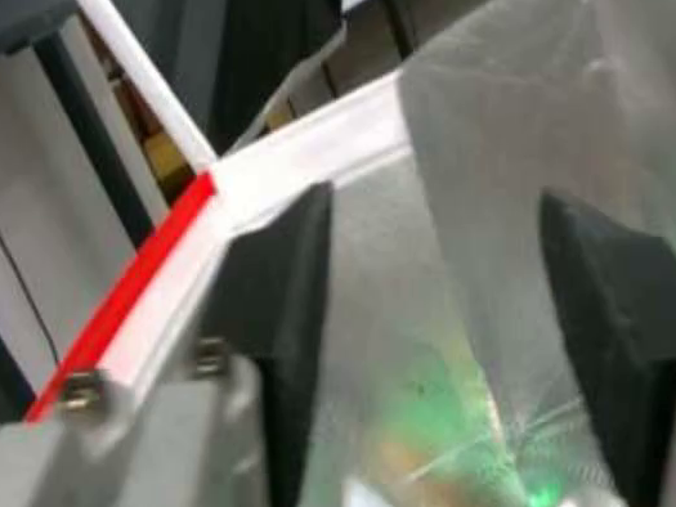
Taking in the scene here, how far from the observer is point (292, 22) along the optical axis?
941 millimetres

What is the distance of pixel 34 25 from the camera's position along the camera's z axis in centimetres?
90.3

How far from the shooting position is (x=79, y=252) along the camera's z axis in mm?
1206

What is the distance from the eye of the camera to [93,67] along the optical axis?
4.376 ft

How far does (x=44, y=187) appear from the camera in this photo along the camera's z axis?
3.815 feet

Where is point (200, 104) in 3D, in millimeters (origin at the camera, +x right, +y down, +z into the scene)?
(-182, -149, 842)

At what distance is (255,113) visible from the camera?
0.917m

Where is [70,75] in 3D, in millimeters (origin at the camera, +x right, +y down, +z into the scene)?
(-505, -255, 1211)

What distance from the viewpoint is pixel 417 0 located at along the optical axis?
7.965ft

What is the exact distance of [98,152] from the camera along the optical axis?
1245mm

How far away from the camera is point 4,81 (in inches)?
44.56

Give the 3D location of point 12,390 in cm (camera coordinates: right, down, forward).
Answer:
(-41.5, 13.1, 83.8)
